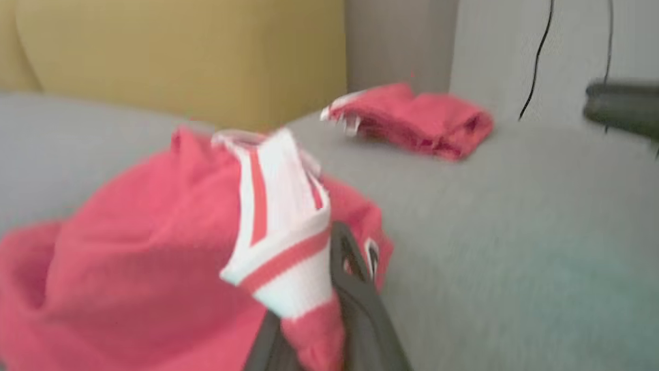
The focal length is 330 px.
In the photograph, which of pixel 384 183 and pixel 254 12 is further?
pixel 254 12

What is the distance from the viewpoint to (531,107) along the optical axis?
2.874 feet

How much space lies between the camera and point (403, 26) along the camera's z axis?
2.502ft

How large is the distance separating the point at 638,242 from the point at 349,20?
74.1 centimetres

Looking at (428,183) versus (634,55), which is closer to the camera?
(428,183)

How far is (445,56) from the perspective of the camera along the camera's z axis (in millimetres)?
867

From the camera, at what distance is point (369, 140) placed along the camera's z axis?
0.419 metres

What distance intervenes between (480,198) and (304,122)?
30.3cm

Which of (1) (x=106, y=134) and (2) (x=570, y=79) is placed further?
(2) (x=570, y=79)

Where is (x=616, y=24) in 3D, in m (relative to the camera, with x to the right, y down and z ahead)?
(0.619, -0.349, 0.720)

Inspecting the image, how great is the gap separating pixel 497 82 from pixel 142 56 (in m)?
0.880

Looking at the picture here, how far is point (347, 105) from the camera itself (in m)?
0.368

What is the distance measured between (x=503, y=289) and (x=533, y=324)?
0.027 metres

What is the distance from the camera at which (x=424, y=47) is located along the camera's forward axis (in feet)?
2.495

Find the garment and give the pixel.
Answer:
(113,288)

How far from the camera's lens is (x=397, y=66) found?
0.809m

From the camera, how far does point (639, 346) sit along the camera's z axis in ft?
0.567

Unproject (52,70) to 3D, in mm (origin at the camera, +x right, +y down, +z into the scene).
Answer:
(-914, -382, 1079)
